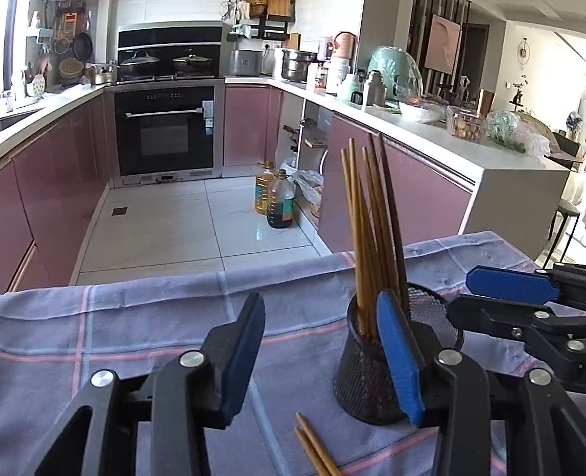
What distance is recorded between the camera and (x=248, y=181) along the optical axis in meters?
2.441

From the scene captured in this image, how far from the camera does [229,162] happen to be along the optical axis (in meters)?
2.399

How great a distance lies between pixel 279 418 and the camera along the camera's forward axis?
234 mm

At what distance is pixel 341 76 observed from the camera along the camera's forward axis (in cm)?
160.3

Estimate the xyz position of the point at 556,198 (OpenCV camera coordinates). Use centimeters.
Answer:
(95.0, -12.9, 83.7)

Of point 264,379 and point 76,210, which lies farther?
point 76,210

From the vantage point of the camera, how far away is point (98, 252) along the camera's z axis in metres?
1.517

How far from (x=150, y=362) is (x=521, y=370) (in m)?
0.385

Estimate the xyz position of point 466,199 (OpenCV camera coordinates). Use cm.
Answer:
(42.4, -9.0, 68.6)

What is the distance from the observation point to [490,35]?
308.3 cm

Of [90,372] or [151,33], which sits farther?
[151,33]

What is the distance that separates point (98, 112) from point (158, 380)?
229.2 centimetres

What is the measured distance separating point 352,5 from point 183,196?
1.705m

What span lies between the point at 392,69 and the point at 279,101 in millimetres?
854

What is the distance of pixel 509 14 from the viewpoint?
2.744 m

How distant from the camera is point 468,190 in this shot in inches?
26.49

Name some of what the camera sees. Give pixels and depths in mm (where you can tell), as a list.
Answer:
- black mesh cup (369, 374)
- checked cloth (88, 338): 267 mm

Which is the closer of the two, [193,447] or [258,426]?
[193,447]
